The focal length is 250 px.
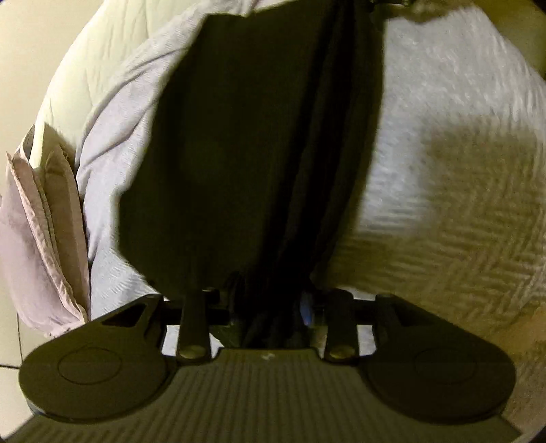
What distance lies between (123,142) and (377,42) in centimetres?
36.5

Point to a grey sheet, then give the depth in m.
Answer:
[113,143], 0.336 m

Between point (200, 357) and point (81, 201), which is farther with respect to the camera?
point (81, 201)

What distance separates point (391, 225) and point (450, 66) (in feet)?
0.359

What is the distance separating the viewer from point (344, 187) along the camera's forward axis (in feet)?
0.457

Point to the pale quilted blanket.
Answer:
[460,238]

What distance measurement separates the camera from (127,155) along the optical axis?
1.056 feet

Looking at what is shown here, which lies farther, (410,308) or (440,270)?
(440,270)

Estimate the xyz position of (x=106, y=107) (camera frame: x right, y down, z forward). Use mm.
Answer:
(-276, -192, 326)

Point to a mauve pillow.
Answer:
(37,238)

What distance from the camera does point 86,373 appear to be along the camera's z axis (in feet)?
0.137

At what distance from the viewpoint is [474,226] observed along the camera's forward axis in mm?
95

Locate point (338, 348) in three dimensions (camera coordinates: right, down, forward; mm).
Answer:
(18, 34, 61)

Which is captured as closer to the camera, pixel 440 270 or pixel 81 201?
pixel 440 270

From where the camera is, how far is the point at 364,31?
0.136m

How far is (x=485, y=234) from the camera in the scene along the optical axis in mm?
91

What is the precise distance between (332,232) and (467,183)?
0.082m

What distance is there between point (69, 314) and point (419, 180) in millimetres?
531

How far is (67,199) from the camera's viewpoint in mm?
376

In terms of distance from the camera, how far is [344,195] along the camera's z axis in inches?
5.50

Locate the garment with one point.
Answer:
(259,136)
